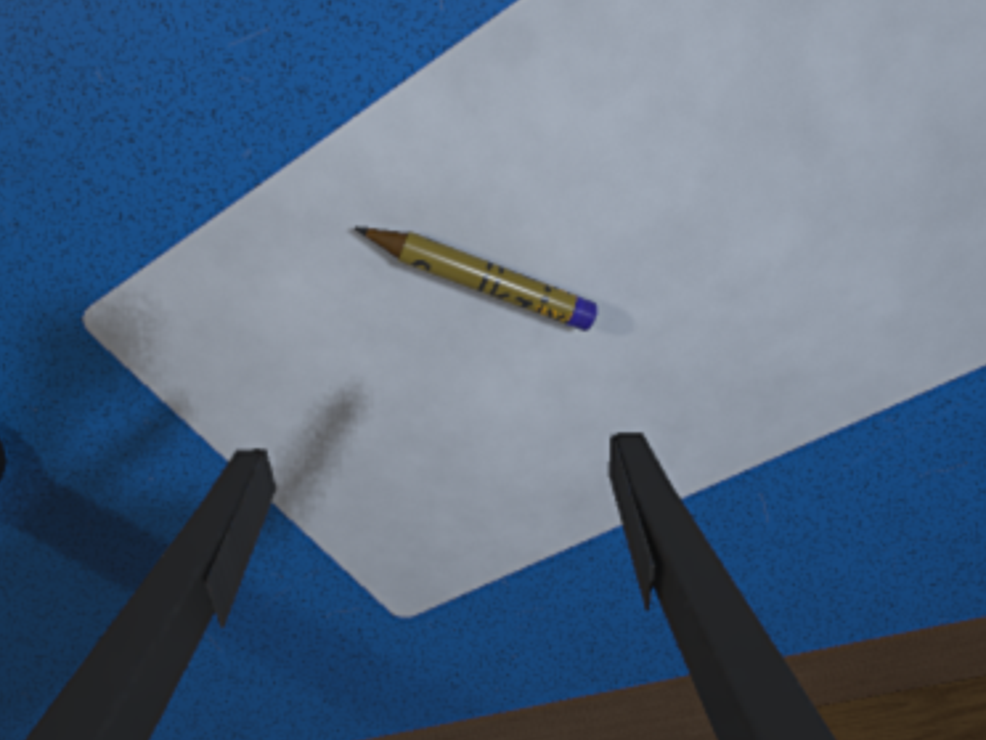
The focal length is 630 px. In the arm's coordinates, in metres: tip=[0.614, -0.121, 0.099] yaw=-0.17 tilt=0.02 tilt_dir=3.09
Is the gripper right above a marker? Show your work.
Marker: pixel (486, 277)
Spot straight below the gripper: (463, 198)
Error right in the picture ≈ 0.009 m
Error up in the picture ≈ -0.034 m
Picture right, in the arm's axes = (cos(yaw), sin(yaw)) = (cos(-0.17), sin(-0.17)) = (0.986, -0.169)
Picture up, in the arm's axes = (-sin(yaw), cos(yaw)) = (0.169, 0.986)
Move = error right * picture right + error up * picture up = 0.009 * (0.986, -0.169) + (-0.034) * (0.169, 0.986) = (0.003, -0.035) m
New position = tip + move = (0.614, -0.121) + (0.003, -0.035) = (0.617, -0.156) m
Distance to move = sqrt(0.003^2 + (-0.035)^2) = 0.035 m
Lined up (within 0.02 m)? 0.035 >= 0.02, so no
